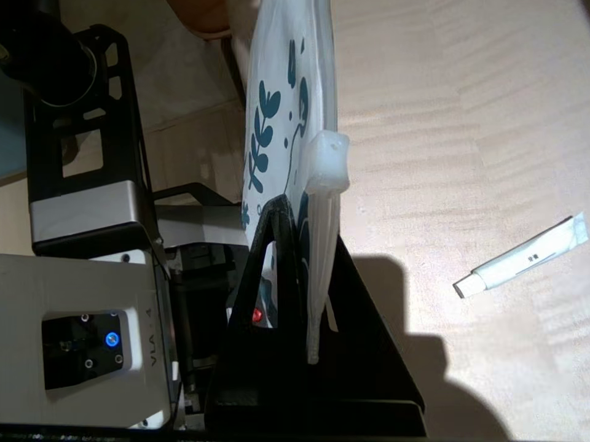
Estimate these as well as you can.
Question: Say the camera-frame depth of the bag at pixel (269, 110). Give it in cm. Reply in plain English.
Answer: Relative to the camera, the bag at pixel (269, 110) sits at a depth of 12.9 centimeters.

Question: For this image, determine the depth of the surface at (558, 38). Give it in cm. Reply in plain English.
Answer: The surface at (558, 38) sits 24.8 centimeters from the camera.

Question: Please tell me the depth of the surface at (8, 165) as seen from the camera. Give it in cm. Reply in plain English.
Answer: The estimated depth of the surface at (8, 165) from the camera is 109.9 centimeters.

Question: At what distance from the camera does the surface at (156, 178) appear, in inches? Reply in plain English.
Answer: The z-distance from the camera to the surface at (156, 178) is 44.0 inches.

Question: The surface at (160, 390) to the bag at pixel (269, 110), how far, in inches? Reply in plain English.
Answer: In the real scene, the surface at (160, 390) and the bag at pixel (269, 110) are separated by 15.0 inches, point to point.

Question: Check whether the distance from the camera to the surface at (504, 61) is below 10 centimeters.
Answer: no

